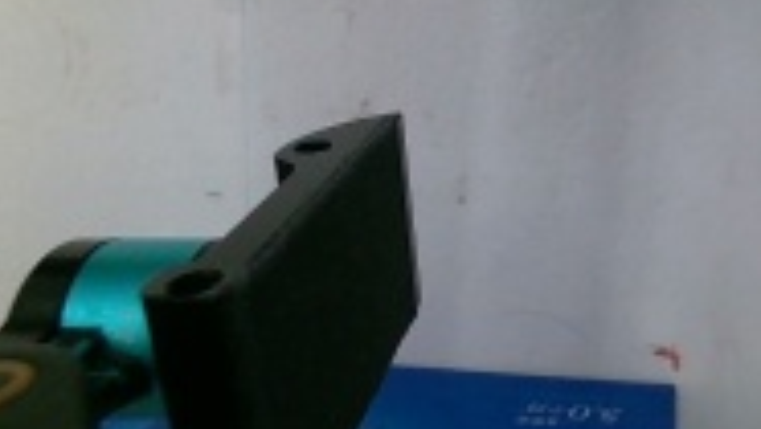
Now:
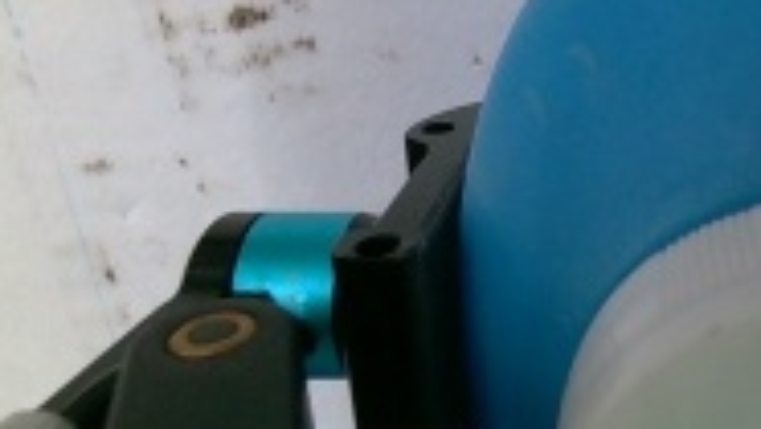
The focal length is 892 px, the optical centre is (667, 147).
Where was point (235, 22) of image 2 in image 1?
out of view
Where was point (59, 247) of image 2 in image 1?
out of view
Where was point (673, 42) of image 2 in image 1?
out of view
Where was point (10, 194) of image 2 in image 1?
out of view
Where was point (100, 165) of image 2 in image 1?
out of view
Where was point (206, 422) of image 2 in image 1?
on the gripper
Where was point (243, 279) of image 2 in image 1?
on the gripper
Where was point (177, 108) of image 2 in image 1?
out of view
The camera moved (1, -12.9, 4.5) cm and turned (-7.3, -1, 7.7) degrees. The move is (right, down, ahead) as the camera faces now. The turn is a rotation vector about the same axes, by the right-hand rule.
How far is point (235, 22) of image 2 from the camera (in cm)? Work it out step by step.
In image 1: out of view, so can't triangulate
Depth ~ 22.8 cm
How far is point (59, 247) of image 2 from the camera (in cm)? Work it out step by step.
In image 1: out of view, so can't triangulate
Depth ~ 24.5 cm
